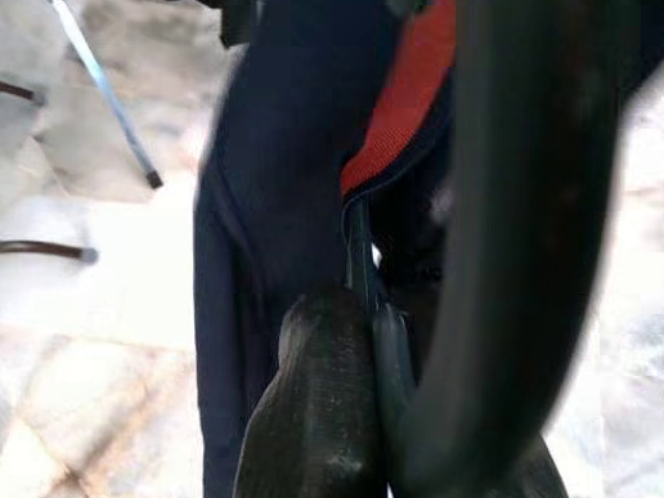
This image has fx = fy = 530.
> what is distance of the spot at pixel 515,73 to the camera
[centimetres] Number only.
4.5
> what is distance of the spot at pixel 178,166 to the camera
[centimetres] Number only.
101.4
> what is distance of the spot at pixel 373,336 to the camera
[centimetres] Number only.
7.4
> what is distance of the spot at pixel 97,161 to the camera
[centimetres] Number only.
101.5
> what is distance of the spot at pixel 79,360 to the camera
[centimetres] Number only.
80.4
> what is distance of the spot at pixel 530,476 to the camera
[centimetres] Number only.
6.3
